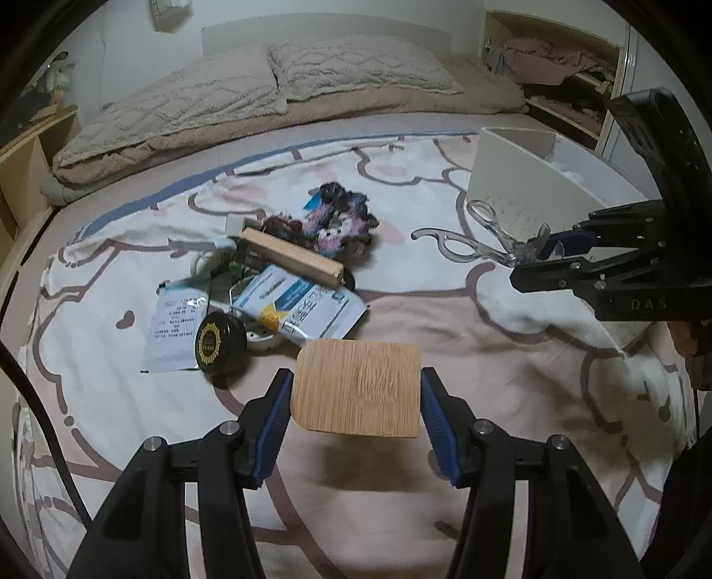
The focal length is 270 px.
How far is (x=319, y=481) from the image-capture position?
0.477 feet

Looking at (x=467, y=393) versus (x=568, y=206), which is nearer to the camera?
(x=467, y=393)

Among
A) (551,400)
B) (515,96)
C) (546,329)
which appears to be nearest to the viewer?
(551,400)

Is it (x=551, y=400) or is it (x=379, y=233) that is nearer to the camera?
(x=551, y=400)

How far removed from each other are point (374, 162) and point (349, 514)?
1.450ft

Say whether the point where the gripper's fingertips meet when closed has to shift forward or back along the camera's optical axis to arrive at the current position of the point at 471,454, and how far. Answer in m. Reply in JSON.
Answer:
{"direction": "back", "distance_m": 0.064}

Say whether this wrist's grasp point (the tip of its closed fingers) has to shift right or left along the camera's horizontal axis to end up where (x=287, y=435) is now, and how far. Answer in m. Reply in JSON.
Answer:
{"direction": "left", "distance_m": 0.044}

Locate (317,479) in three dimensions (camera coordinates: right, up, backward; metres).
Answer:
(-0.022, -0.109, -0.146)

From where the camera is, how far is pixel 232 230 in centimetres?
22.4

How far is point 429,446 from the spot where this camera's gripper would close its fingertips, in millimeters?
81

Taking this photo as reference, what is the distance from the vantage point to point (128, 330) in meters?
0.207

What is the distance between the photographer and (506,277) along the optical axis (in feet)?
0.836

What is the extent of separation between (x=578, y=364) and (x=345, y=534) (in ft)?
0.785

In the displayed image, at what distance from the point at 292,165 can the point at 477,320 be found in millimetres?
328

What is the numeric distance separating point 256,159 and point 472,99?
90.3cm

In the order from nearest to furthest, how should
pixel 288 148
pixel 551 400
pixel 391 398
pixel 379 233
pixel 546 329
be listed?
pixel 391 398 < pixel 551 400 < pixel 546 329 < pixel 379 233 < pixel 288 148

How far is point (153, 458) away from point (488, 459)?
9.5 cm

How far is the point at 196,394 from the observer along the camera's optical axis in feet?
0.588

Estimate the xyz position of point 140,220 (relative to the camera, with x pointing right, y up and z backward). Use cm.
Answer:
(-30.0, 12.0, -28.4)

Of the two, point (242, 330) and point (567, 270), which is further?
point (242, 330)

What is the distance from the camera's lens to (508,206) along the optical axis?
29.3 centimetres

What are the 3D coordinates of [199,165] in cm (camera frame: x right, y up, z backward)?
(-33.4, 30.3, -46.8)

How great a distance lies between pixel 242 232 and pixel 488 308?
232 mm

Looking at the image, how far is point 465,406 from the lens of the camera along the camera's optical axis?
0.087m

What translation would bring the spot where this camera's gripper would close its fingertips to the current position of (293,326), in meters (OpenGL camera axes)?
(-0.042, 0.020, -0.058)

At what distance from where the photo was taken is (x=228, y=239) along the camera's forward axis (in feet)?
0.734

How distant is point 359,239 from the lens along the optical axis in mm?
246
